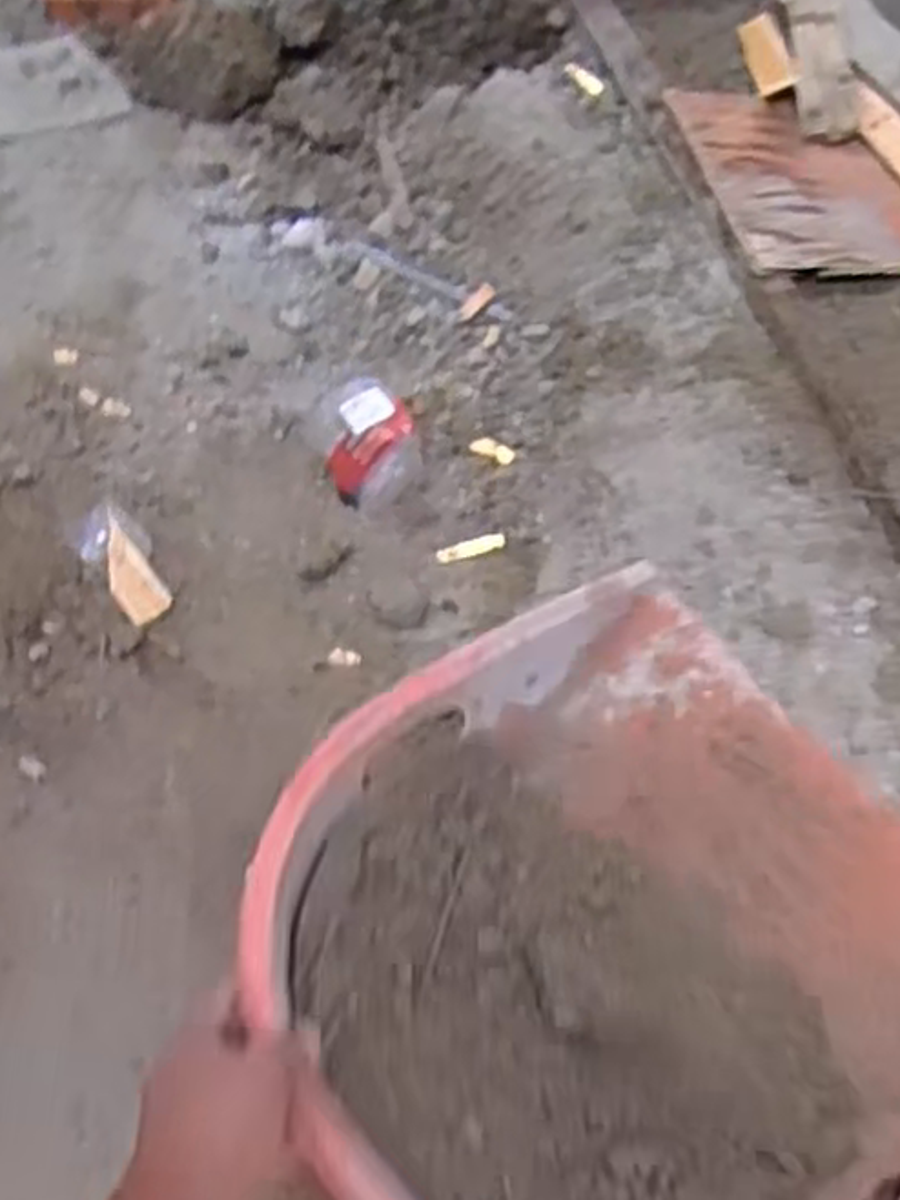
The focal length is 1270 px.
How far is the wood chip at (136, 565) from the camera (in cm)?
101.7
